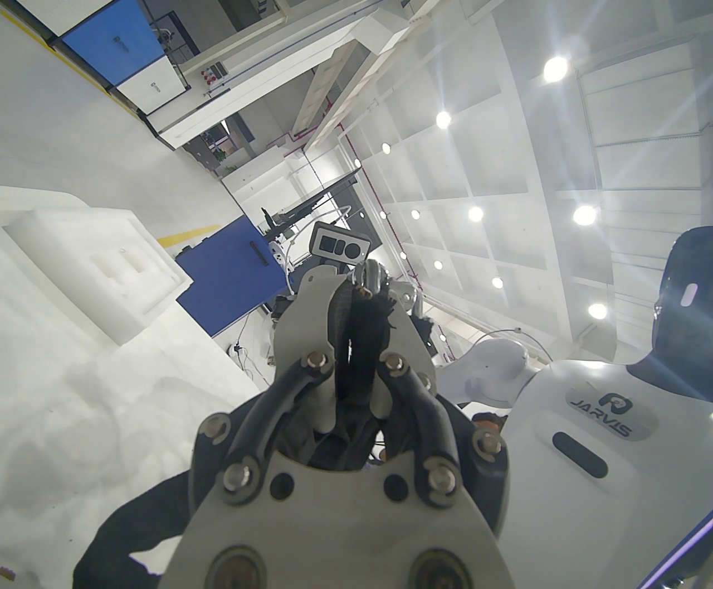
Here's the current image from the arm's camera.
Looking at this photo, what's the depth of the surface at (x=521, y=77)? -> roughly 2.80 m
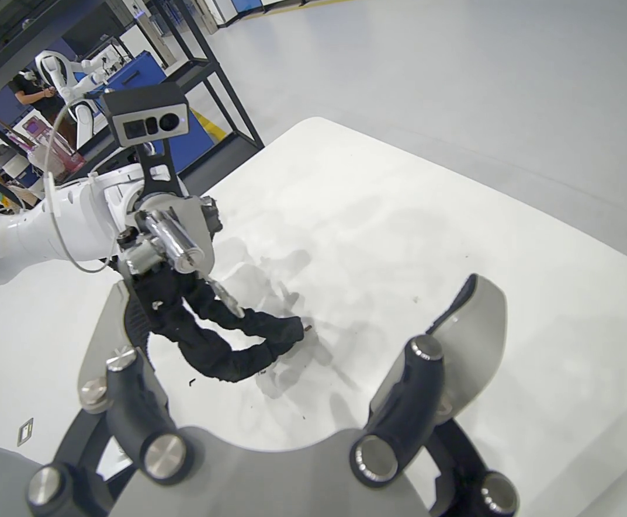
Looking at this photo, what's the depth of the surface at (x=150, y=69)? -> roughly 1.59 m
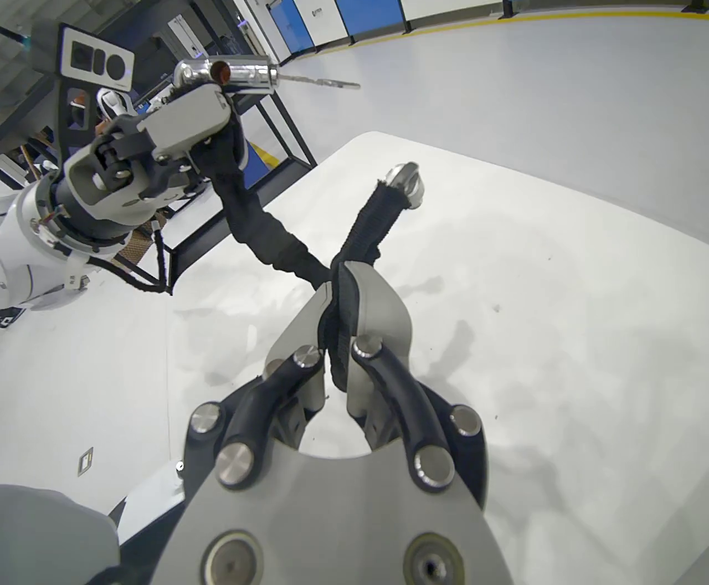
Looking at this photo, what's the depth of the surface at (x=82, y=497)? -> roughly 1.16 m
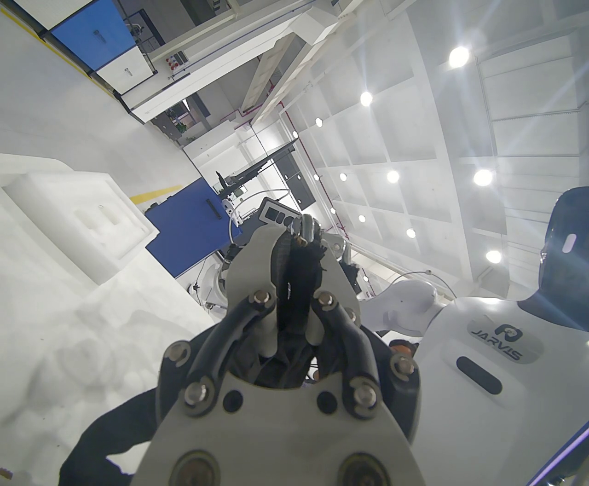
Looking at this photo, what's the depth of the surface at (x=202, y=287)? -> roughly 2.53 m
